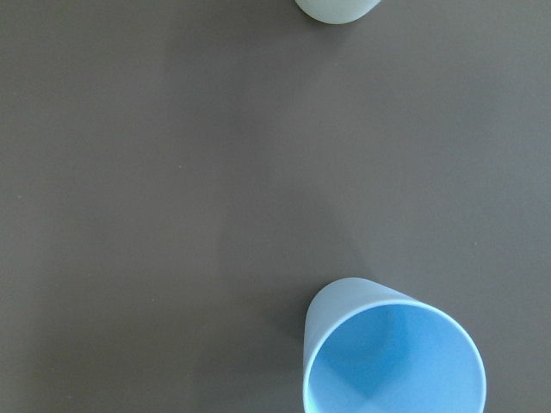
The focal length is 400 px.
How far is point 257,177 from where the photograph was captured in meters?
0.24

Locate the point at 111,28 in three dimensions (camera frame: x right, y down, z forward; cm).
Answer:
(-9.5, -10.4, 23.1)

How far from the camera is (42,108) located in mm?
232

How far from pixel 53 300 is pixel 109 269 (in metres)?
0.04

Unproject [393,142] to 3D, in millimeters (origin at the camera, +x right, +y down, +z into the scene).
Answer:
(71, -40, 241)

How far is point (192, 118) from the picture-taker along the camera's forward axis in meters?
0.23

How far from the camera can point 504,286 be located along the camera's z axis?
0.25 metres

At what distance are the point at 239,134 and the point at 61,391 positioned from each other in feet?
0.62

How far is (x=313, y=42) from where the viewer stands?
0.772 feet

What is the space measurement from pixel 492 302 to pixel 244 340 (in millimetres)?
155

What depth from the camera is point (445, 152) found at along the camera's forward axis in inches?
9.54

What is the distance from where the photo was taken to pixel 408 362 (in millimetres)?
222

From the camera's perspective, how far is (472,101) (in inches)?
9.50

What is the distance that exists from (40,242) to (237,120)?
13.7 cm

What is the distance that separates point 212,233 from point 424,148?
5.43 inches

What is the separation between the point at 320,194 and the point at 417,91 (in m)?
0.08

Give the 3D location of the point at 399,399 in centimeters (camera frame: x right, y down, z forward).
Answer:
(6.5, 10.0, 21.0)

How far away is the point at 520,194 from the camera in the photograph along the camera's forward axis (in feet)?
0.81
